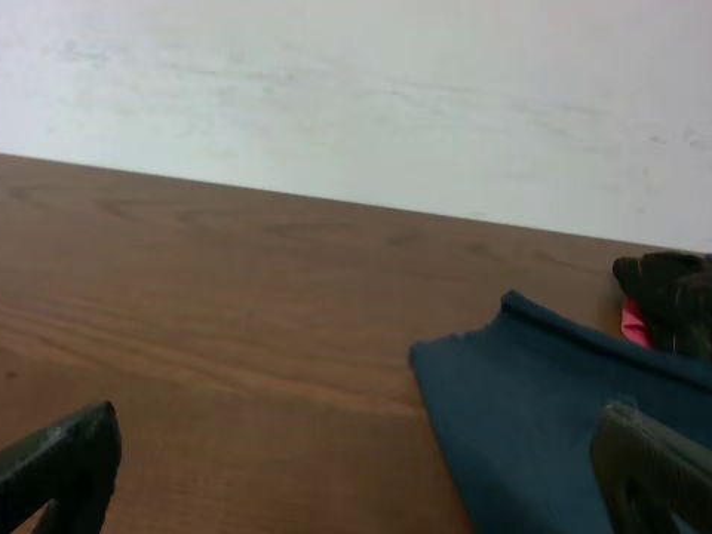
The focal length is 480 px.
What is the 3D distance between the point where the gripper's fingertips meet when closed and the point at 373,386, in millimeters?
258

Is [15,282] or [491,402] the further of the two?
[15,282]

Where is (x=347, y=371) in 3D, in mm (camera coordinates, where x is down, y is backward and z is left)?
(78, -359, 6)

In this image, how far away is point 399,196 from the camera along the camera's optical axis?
0.613 meters

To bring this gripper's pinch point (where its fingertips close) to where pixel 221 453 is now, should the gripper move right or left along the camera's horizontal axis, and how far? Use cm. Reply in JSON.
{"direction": "left", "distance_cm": 8.0}

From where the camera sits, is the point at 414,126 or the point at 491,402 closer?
the point at 491,402

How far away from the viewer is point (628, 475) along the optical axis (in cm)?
8.4

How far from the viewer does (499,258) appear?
53.6 cm

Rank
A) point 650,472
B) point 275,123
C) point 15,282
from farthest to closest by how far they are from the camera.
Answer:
1. point 275,123
2. point 15,282
3. point 650,472

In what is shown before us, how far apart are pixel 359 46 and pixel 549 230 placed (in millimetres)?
323

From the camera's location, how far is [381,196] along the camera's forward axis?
2.022 feet

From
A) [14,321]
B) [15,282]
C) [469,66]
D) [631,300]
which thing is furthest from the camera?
[469,66]

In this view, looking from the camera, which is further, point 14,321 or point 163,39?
point 163,39

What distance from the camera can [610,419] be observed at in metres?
0.091

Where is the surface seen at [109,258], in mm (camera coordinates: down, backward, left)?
(-8, -454, 235)

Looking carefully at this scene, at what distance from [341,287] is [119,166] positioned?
0.387 meters

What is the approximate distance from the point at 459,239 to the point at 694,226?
297 mm

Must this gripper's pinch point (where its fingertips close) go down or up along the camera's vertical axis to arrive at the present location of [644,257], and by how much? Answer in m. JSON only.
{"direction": "up", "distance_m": 0.044}

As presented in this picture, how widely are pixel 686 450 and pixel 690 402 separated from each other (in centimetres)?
31.2

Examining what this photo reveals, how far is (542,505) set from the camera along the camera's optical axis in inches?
10.53

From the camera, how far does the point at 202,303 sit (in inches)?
16.15

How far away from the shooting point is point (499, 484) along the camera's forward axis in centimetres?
27.9

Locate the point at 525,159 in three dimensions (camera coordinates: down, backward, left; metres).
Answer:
(-0.128, -0.574, -0.202)

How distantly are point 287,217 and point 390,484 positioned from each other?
0.358 metres

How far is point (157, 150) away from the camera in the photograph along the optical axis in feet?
2.044

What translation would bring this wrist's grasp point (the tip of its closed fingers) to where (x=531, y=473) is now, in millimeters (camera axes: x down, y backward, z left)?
(88, -189, -104)

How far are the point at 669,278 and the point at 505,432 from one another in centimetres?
24.2
